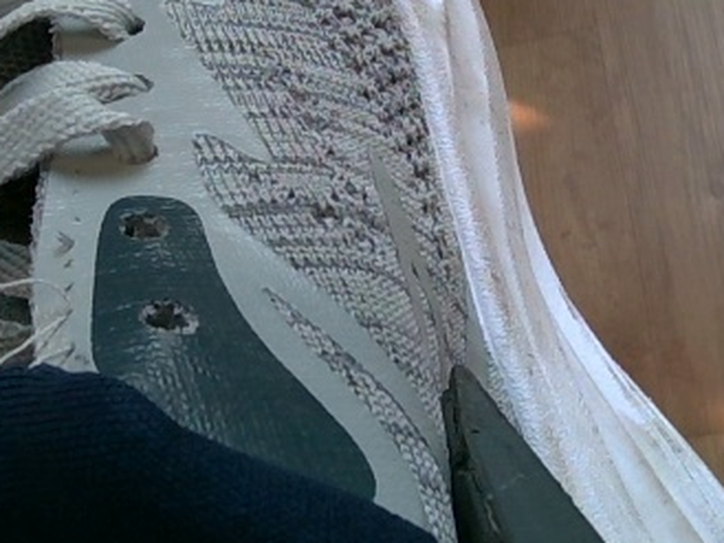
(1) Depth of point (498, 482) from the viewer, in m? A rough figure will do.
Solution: about 0.08 metres
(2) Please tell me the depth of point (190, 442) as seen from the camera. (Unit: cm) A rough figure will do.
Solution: about 7 centimetres
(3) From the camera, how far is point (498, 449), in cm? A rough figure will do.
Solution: about 8 centimetres
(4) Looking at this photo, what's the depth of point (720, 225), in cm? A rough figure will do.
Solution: about 56 centimetres
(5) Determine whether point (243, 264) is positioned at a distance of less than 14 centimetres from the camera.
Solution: yep
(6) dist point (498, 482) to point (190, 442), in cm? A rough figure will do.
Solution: about 3 centimetres
